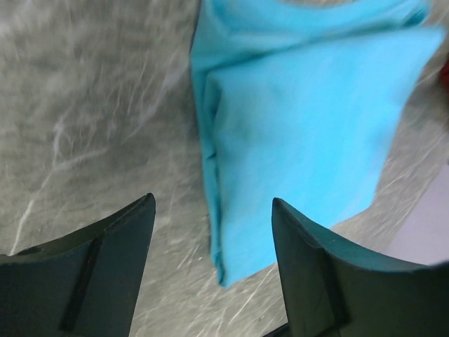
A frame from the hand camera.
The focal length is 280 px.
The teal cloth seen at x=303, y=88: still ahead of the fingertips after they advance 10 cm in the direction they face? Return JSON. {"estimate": false}
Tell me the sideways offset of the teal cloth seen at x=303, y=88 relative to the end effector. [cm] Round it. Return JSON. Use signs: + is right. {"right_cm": 6}
